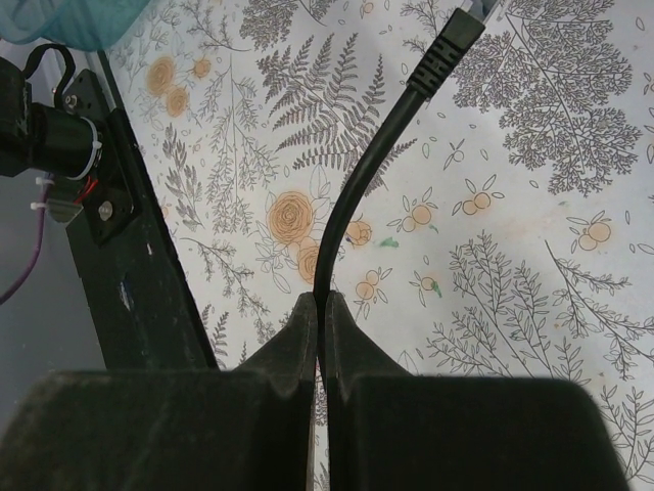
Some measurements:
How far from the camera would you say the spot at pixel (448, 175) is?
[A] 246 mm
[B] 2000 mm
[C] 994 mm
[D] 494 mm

A

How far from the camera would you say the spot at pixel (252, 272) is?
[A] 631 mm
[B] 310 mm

B

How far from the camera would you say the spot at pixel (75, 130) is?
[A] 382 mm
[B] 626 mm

A

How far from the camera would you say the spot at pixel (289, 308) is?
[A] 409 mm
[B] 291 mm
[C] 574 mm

B

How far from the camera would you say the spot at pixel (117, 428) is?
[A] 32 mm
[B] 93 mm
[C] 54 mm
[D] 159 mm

A

